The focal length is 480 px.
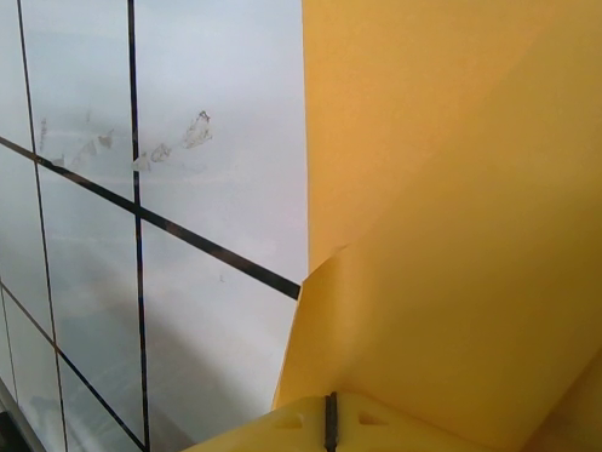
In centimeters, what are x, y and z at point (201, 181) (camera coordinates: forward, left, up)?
(12.8, 2.6, 1.2)

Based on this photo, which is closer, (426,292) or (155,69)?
(426,292)

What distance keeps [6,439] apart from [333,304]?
0.39 metres

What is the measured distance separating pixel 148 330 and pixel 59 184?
0.08 metres

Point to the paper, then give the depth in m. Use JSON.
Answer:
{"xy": [480, 192], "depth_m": 0.068}

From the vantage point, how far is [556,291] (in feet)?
0.21

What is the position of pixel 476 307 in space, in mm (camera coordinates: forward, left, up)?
(71, -27, -12)

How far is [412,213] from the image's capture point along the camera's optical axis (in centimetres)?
7.7

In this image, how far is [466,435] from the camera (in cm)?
7.6

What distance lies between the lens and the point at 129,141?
0.15 meters

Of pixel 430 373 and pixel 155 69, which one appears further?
pixel 155 69

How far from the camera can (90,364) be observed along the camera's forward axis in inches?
8.64

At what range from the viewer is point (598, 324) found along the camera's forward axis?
0.06 metres

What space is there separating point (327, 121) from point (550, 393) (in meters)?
0.06

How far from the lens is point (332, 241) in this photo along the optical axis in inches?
3.73

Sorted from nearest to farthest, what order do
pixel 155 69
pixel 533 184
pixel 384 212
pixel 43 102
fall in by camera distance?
pixel 533 184 < pixel 384 212 < pixel 155 69 < pixel 43 102

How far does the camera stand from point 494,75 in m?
0.07
